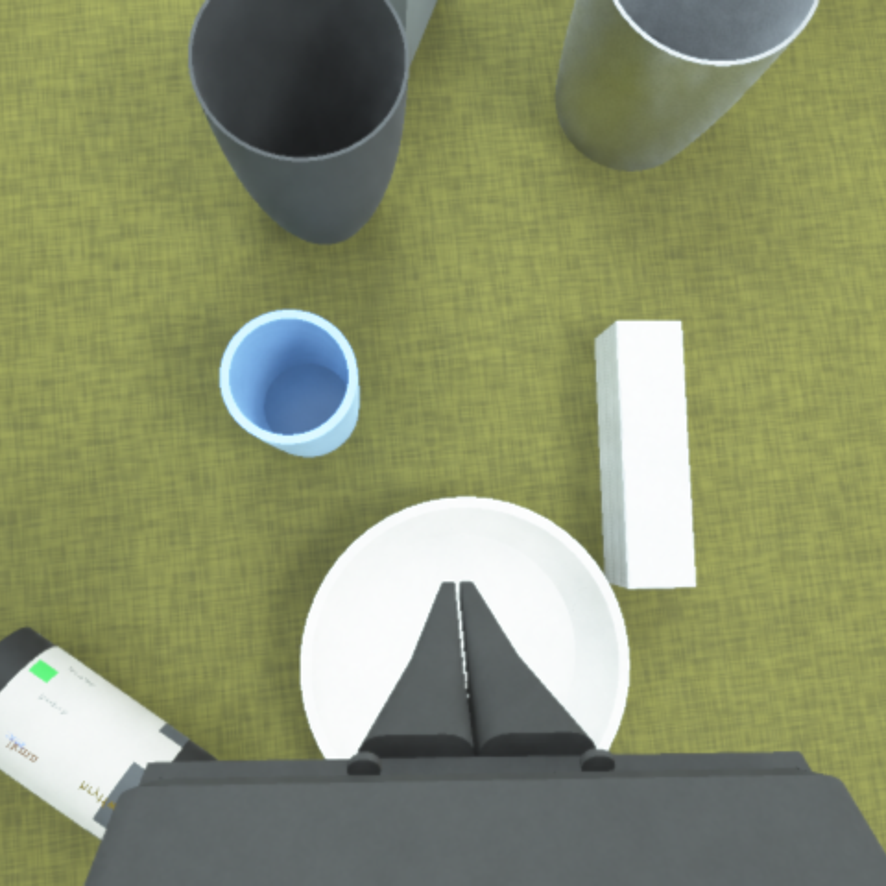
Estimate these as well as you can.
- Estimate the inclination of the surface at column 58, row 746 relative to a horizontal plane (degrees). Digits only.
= 10
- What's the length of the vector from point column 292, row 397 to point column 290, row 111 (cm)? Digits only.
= 13.0
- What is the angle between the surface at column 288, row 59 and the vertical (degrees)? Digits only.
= 6
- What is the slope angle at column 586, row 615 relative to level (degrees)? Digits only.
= 54
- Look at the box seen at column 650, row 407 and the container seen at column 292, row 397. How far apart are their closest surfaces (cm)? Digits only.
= 11.6
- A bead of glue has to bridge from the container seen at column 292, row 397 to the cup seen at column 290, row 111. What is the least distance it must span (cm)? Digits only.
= 4.3
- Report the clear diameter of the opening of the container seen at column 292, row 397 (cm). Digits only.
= 4.4
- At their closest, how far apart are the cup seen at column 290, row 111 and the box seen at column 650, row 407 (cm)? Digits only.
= 11.7
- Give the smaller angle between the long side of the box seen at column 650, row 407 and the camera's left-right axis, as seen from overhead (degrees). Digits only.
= 89
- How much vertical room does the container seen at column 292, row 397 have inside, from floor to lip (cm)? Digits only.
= 7.3
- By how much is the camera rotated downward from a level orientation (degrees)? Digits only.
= 82
